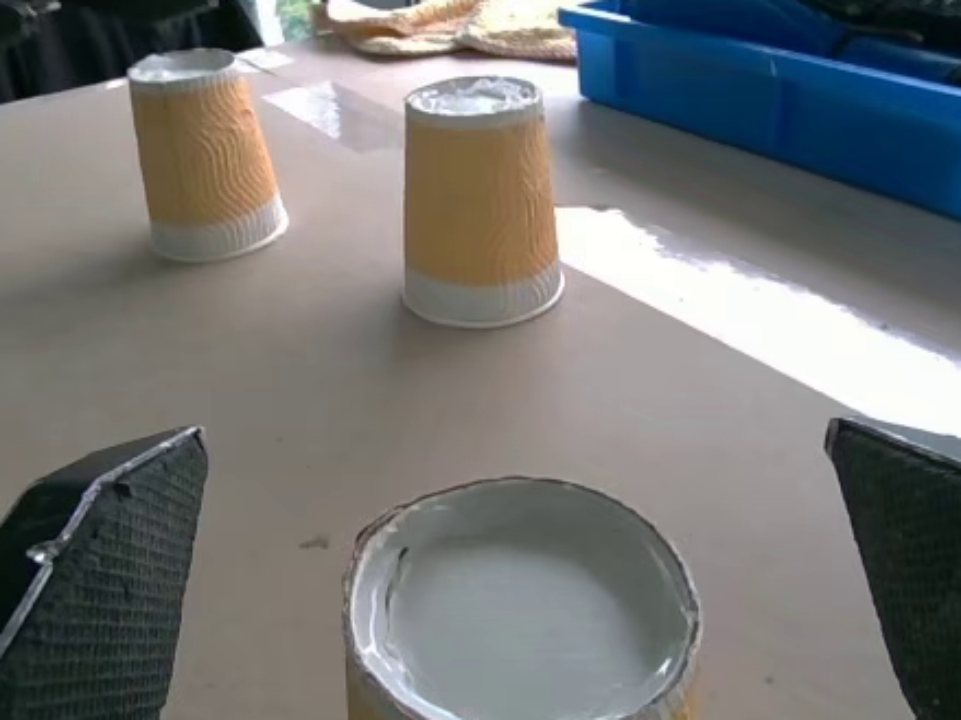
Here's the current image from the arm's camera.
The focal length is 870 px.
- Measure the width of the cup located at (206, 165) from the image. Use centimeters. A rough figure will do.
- ~6 cm
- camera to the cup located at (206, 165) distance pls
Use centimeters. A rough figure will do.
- ~40 cm
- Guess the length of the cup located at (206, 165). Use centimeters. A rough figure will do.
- ~10 cm
